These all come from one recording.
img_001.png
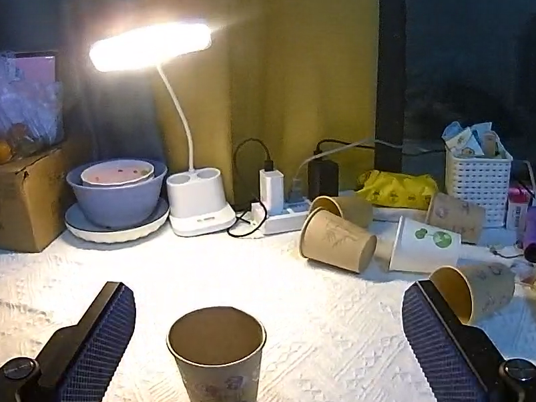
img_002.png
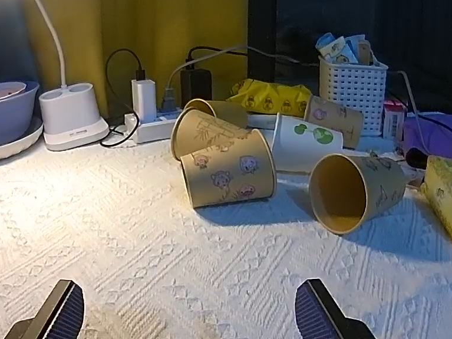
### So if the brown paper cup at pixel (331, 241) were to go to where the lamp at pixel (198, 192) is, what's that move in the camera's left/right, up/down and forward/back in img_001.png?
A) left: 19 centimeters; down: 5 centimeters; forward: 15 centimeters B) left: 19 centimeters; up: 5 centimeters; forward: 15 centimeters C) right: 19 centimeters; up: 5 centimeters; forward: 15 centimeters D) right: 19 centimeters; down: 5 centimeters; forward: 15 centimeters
B) left: 19 centimeters; up: 5 centimeters; forward: 15 centimeters

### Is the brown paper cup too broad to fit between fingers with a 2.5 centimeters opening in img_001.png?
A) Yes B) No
A) Yes

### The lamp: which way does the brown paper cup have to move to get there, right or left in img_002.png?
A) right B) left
B) left

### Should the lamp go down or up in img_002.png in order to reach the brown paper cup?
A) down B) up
A) down

